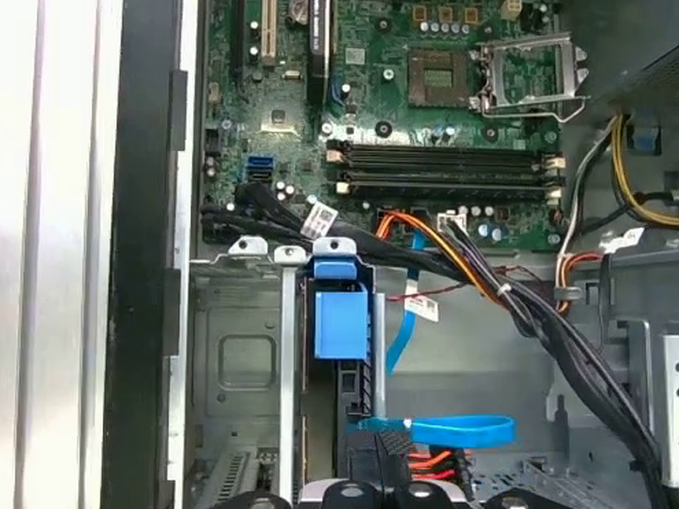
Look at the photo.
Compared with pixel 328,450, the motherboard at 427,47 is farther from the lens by 0.16m.
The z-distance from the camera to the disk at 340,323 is 0.22m.
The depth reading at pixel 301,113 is 0.36m.
